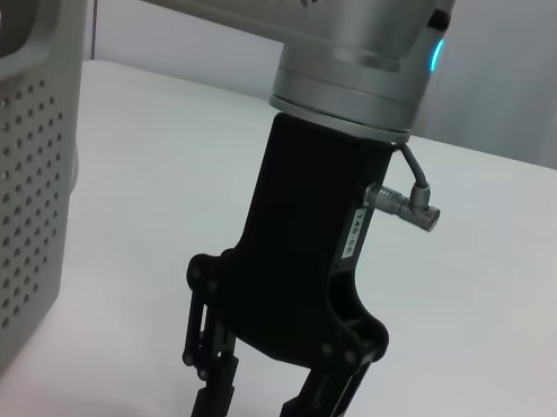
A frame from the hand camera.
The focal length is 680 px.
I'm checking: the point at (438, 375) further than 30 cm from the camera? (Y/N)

Y.

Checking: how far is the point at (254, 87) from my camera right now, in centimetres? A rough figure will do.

It's 87 cm away.

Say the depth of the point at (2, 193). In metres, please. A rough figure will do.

I'd estimate 0.27 m.

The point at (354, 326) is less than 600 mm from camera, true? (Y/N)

Y.

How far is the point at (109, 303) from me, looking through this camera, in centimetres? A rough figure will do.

I'd estimate 40 cm.

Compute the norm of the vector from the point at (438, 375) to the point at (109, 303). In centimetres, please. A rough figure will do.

Looks like 19 cm.

